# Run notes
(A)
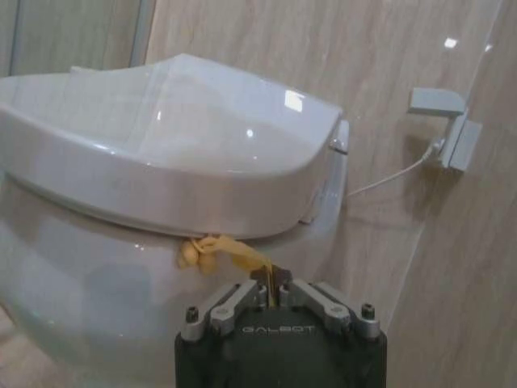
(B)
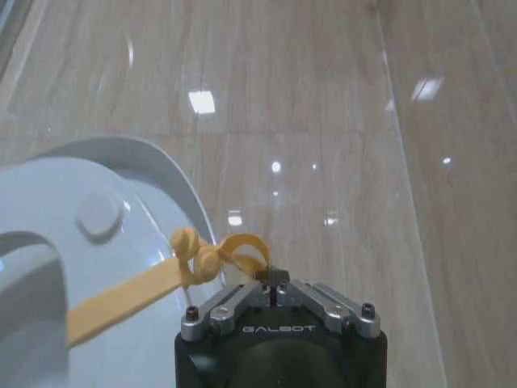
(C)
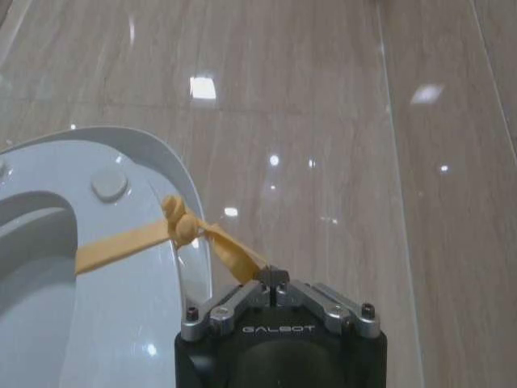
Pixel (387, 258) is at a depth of 63.8 cm.
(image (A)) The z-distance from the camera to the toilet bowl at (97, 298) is 18.8 cm.
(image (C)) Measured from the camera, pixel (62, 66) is 87.5 cm away.
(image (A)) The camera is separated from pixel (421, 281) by 60.7 cm.
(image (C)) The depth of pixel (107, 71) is 86.3 cm.
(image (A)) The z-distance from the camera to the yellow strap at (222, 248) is 20.1 cm.
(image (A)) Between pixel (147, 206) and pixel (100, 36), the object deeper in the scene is pixel (100, 36).
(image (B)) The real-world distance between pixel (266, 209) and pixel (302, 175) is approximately 11.9 cm.
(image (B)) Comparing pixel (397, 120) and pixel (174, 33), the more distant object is pixel (174, 33).
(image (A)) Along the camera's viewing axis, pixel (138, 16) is 93.7 cm out.
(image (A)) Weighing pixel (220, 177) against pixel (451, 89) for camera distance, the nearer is pixel (220, 177).
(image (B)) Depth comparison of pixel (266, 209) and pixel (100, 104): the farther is pixel (100, 104).
